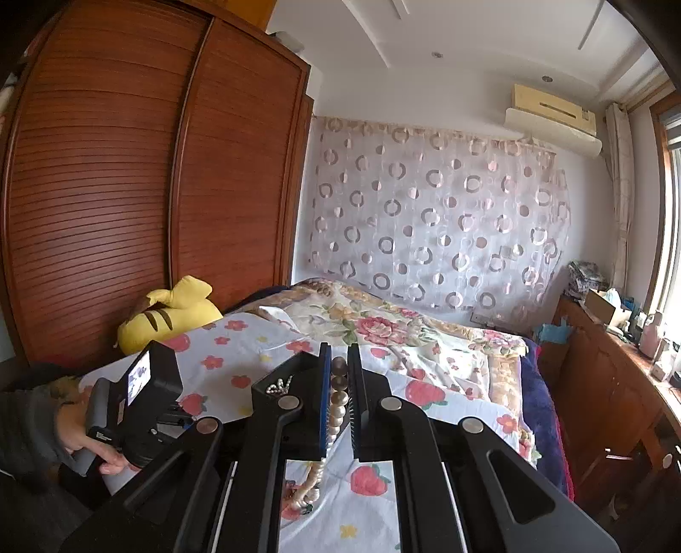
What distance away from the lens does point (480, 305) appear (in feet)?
6.384

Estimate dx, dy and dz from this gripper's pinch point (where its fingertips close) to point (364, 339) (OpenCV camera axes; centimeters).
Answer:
(11.1, 19.4, 100.5)

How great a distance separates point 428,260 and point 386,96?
5.029 feet

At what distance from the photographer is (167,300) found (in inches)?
28.09

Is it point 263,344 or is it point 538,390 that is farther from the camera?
point 538,390

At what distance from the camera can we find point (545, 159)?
1.413 m

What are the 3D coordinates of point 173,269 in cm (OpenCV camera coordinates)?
(-65.0, -7.0, 88.0)

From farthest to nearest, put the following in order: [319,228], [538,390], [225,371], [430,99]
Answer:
[319,228]
[430,99]
[538,390]
[225,371]

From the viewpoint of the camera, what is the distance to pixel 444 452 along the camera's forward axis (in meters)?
0.064

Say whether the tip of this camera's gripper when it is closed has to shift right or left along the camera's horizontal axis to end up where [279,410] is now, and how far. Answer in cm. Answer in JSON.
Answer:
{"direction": "left", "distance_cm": 2.0}

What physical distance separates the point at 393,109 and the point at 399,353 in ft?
6.634

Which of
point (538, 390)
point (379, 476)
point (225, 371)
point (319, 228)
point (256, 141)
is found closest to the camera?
point (379, 476)

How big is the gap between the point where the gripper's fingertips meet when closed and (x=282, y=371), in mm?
292

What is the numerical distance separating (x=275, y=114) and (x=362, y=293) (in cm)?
115.2

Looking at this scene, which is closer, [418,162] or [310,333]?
[310,333]

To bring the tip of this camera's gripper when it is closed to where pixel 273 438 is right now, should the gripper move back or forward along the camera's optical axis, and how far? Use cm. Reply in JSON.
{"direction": "back", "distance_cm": 6.7}

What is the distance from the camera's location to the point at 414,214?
2.025 meters

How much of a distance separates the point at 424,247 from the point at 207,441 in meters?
2.162

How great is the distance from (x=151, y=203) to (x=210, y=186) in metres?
0.272

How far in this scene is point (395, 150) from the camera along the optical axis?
1.955m

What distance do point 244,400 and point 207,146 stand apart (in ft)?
3.170

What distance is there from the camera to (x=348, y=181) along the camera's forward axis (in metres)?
2.194

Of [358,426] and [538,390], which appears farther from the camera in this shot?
[538,390]

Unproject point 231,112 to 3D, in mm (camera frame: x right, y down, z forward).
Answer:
(-467, -754, 881)

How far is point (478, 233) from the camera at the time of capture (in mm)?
1834

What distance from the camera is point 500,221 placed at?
172.6cm

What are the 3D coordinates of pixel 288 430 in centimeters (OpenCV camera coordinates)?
(-1.6, 4.4, 7.1)
